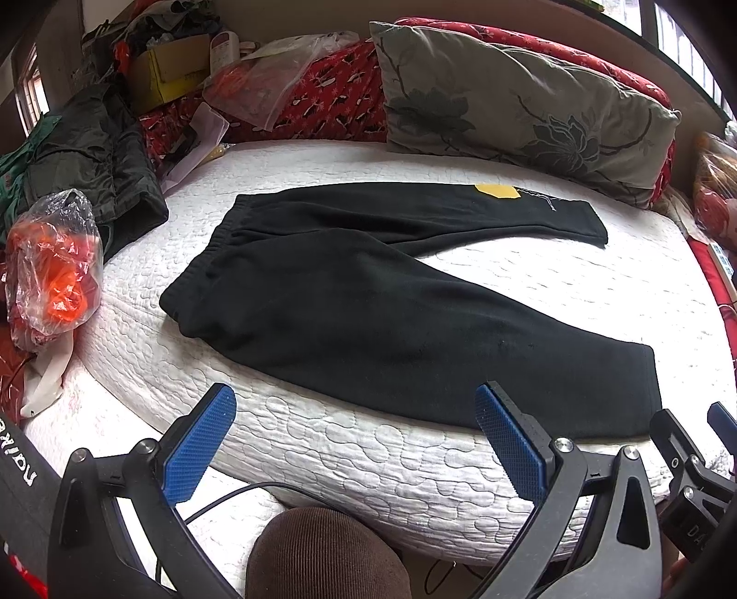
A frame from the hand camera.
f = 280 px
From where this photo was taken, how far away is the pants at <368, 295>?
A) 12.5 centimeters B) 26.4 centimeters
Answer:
B)
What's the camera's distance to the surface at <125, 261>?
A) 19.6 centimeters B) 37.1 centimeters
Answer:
B)
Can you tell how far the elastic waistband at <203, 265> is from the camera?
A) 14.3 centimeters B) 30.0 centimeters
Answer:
B)
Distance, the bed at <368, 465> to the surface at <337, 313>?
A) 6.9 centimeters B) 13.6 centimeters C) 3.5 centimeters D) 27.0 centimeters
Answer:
B)
